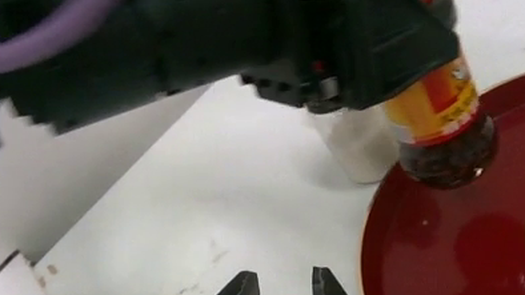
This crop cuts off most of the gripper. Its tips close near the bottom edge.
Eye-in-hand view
Prompt: To get my fingers lined up with the red-capped jar, which way and how far do I move sideways?
1. left 9.1 centimetres 2. right 9.1 centimetres
Response: 2

Prompt: How much more must the gripper move forward for its fingers to be level with the red-capped jar?
1. 7.8 centimetres 2. 15.2 centimetres
Response: 2

